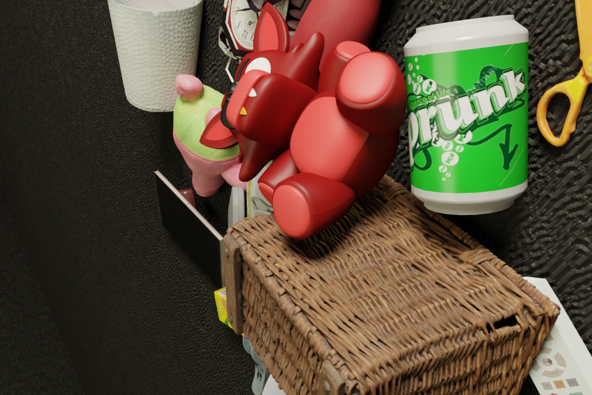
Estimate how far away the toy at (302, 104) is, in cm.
47.1
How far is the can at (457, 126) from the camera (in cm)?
41.8
